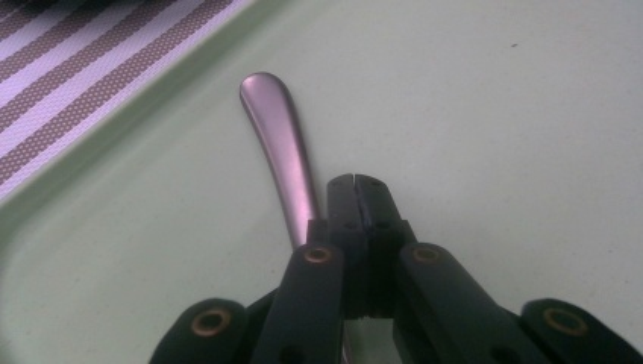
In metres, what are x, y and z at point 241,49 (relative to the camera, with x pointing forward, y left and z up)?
(0.137, 0.033, 0.055)

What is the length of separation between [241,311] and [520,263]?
9.2cm

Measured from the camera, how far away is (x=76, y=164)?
0.384 ft

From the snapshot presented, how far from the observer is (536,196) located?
11.3 cm

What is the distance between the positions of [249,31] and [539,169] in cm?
12.5

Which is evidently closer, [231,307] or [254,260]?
[231,307]

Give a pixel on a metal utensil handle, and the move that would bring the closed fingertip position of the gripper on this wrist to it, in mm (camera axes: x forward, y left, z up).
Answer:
(276, 143), offset (6, 26, 20)

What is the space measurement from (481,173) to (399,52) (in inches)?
2.33

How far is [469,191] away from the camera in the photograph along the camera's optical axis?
114 mm

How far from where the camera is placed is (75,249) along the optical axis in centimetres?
11.1

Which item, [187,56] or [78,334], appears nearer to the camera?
[78,334]

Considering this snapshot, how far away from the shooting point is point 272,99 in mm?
125

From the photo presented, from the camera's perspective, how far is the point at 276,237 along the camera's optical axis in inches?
4.35

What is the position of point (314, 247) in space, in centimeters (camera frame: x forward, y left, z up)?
(7.2, 0.1, -1.5)

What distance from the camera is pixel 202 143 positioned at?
0.405ft

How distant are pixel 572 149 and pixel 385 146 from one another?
6.8 cm

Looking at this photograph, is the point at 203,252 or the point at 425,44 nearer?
the point at 203,252

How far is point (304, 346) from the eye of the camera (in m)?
0.048
